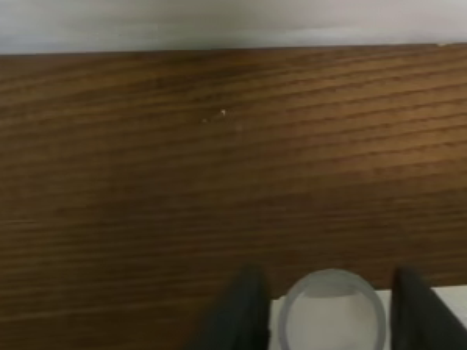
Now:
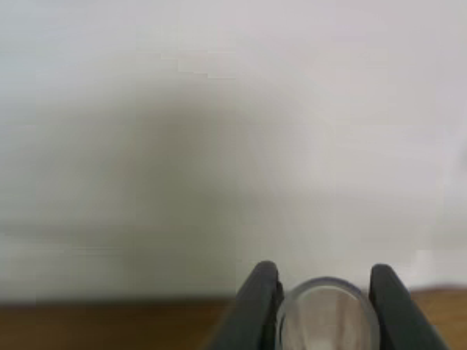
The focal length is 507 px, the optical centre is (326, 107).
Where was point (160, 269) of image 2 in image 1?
out of view
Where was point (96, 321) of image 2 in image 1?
out of view
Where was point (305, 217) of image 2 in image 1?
out of view
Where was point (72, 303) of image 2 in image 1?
out of view
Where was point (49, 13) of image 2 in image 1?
out of view
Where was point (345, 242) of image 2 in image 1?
out of view
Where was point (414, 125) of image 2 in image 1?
out of view
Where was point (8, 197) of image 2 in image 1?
out of view
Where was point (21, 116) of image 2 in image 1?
out of view
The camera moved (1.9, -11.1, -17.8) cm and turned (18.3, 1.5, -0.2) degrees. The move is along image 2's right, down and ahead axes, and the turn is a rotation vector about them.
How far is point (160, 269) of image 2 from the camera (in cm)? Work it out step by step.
Same point in image 1: out of view, so can't triangulate
Depth ≈ 40.9 cm
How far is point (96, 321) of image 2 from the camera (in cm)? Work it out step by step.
Same point in image 1: out of view, so can't triangulate
Depth ≈ 41.5 cm
